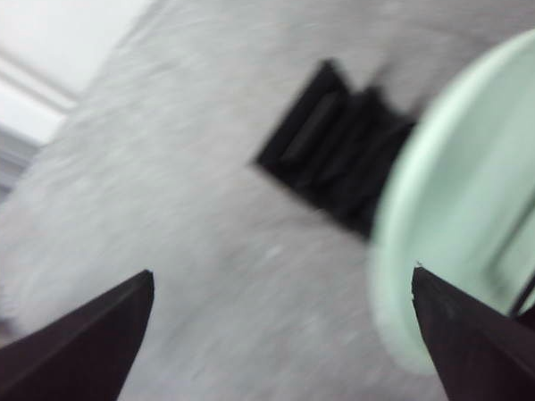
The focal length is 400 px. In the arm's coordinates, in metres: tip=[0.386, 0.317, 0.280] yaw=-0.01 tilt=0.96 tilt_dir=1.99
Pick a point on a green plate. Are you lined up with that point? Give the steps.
Green plate: pixel (472, 204)
Going straight down, the gripper lands at: (380, 323)
Offset right in the image ≈ 0.049 m
Offset up in the image ≈ 0.066 m
Image right, in the arm's axes = (cos(yaw), sin(yaw)) = (cos(-0.01), sin(-0.01)) = (1.000, -0.010)
Image up, in the arm's axes = (-sin(yaw), cos(yaw)) = (0.010, 1.000)
Move = offset right × image right + offset up × image up = 0.049 × (1.000, -0.010) + 0.066 × (0.010, 1.000) = (0.050, 0.066) m
New position = tip + move = (0.386, 0.317) + (0.050, 0.066) = (0.436, 0.383) m
Length of the move = √(0.050² + 0.066²) = 0.083 m
Lined up (within 0.02 m)? 0.083 ≥ 0.02, so no
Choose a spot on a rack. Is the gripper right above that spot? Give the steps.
Rack: pixel (330, 151)
Going straight down, the gripper lands at: (380, 323)
Offset right in the image ≈ -0.058 m
Offset up in the image ≈ 0.162 m
Image right, in the arm's axes = (cos(yaw), sin(yaw)) = (cos(-0.01), sin(-0.01)) = (1.000, -0.010)
Image up, in the arm's axes = (-sin(yaw), cos(yaw)) = (0.010, 1.000)
Move = offset right × image right + offset up × image up = -0.058 × (1.000, -0.010) + 0.162 × (0.010, 1.000) = (-0.056, 0.163) m
New position = tip + move = (0.386, 0.317) + (-0.056, 0.163) = (0.330, 0.480) m
Length of the move = √((-0.056)² + 0.163²) = 0.172 m
Lined up (within 0.02 m)? 0.172 ≥ 0.02, so no
